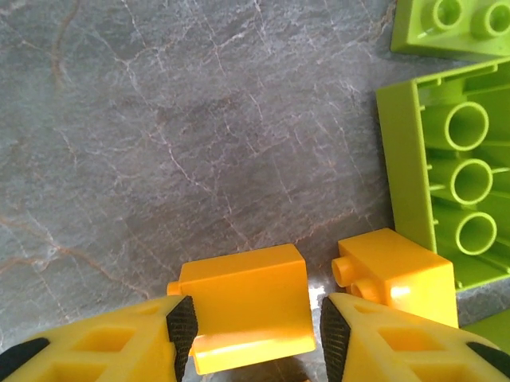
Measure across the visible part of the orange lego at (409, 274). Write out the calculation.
Actual span ≈ 3.4 cm
Edges: (339, 252), (454, 288)
Span in pixels = √((454 - 339)² + (288 - 252)²) = 121 px
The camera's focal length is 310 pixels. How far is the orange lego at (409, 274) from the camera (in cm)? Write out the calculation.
Depth = focal length × actual span / span in pixels = 310 × 3.4 / 121 = 8.7 cm
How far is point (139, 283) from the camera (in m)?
0.10
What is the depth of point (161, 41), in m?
0.09
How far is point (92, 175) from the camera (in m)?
0.10
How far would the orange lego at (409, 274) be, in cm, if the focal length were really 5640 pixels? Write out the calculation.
Depth = focal length × actual span / span in pixels = 5640 × 3.4 / 121 = 158.5 cm
